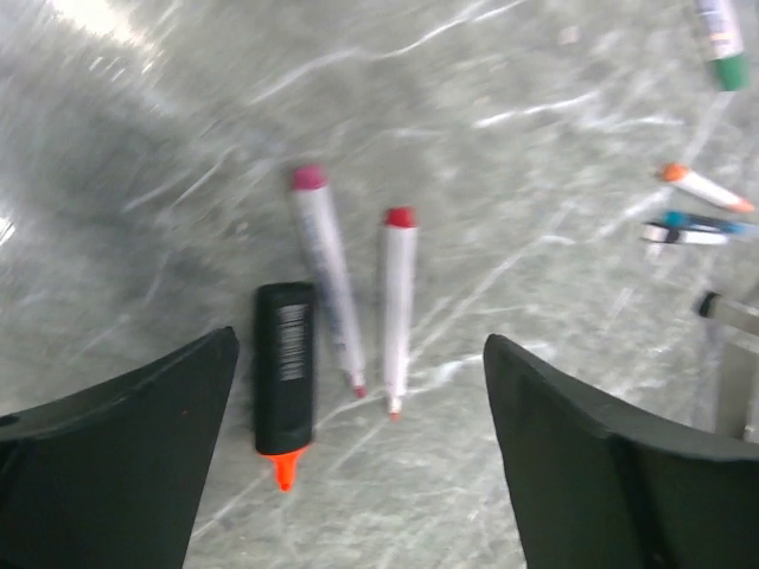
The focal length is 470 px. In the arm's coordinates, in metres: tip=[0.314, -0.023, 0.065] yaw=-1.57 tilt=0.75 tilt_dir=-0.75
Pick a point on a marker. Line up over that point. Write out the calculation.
Marker: pixel (312, 195)
Going straight down, the gripper lands at: (304, 298)
Offset right in the picture ≈ 0.005 m
Offset up in the picture ≈ 0.041 m
Picture right, in the arm's axes = (cos(yaw), sin(yaw)) = (cos(-1.57), sin(-1.57)) = (0.001, -1.000)
Picture up, in the arm's axes = (-sin(yaw), cos(yaw)) = (1.000, 0.001)
Move = offset right · picture right + offset up · picture up = 0.005 · (0.001, -1.000) + 0.041 · (1.000, 0.001) = (0.041, -0.005) m
Target = tip + move = (0.314, -0.023) + (0.041, -0.005) = (0.355, -0.028) m
Length of the move = √(0.041² + (-0.005)²) = 0.041 m
Lined up already (within 0.02 m)? 0.041 ≥ 0.02, so no
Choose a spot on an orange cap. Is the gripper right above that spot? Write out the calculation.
Orange cap: pixel (286, 462)
Going straight down, the gripper lands at: (304, 298)
Offset right in the picture ≈ -0.013 m
Offset up in the picture ≈ -0.076 m
Picture right, in the arm's axes = (cos(yaw), sin(yaw)) = (cos(-1.57), sin(-1.57)) = (0.001, -1.000)
Picture up, in the arm's axes = (-sin(yaw), cos(yaw)) = (1.000, 0.001)
Move = offset right · picture right + offset up · picture up = -0.013 · (0.001, -1.000) + (-0.076) · (1.000, 0.001) = (-0.076, 0.013) m
Target = tip + move = (0.314, -0.023) + (-0.076, 0.013) = (0.238, -0.010) m
Length of the move = √((-0.076)² + 0.013²) = 0.077 m
Lined up (within 0.02 m)? 0.077 ≥ 0.02, so no
